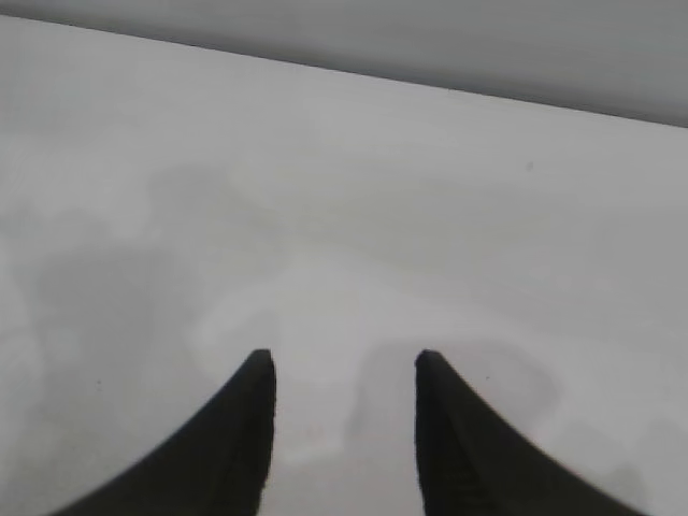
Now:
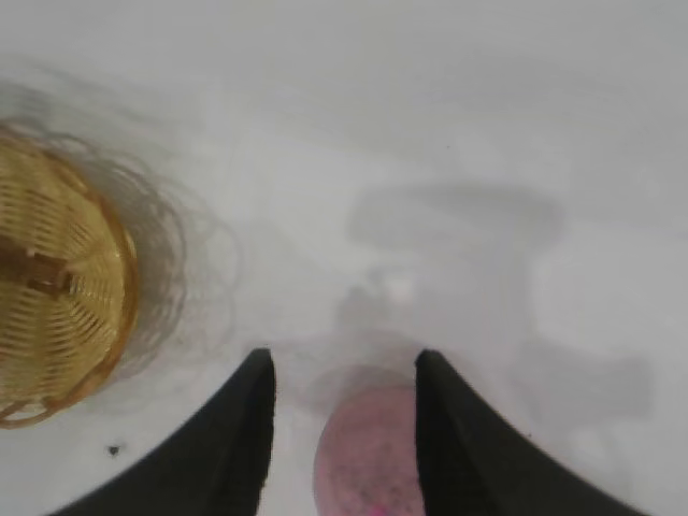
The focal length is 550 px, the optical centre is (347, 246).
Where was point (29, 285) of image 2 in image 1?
out of view
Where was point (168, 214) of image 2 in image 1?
hidden
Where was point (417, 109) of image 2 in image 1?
[452, 340]
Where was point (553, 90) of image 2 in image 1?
[576, 327]
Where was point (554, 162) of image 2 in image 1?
[586, 396]
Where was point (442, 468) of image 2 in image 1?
on the gripper
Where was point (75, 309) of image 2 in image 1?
out of view
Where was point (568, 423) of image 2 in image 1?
out of view
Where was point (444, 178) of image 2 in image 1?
hidden
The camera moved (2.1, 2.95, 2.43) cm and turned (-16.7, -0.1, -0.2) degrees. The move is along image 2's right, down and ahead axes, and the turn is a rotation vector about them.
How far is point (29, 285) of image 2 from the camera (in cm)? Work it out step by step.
Match in image 1: out of view, so can't triangulate
Depth ~ 26.4 cm
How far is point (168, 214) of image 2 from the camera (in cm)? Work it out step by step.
Match in image 1: hidden, so can't triangulate
Depth ~ 27.6 cm
